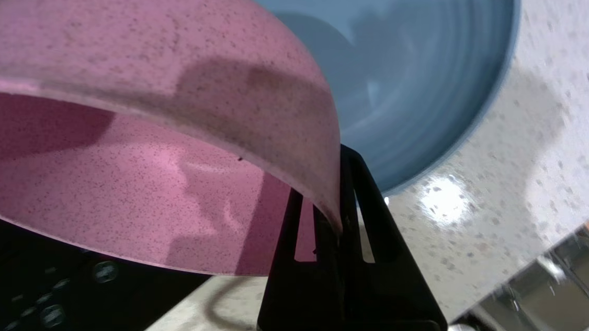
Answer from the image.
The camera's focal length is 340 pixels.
(1) Length of the straight line joining the spot at pixel column 383, row 43 and the spot at pixel column 425, row 10? Answer in cm. Round it. Reply in plain English.
Solution: 3cm or so.
(2) For the spot at pixel column 502, row 44 and the spot at pixel column 425, row 10, which is farther from the camera? Reply in plain English.
Solution: The spot at pixel column 425, row 10, I'd say.
(3) the depth at the spot at pixel column 343, row 41? Answer in cm. Round it. Reply in plain English.
Solution: 20cm, roughly.
(4) i need the depth for the spot at pixel column 366, row 34
Answer in cm. Round it. Reply in plain English.
Solution: About 20cm.
(5) For this image, determine the depth of the spot at pixel column 383, row 43. Answer in cm. Round it. Reply in plain English.
Solution: Roughly 20cm.
(6) From where this photo was taken, how far away is the spot at pixel column 335, row 41? Answer in cm. Round it. Reply in plain English.
Solution: Roughly 21cm from the viewpoint.
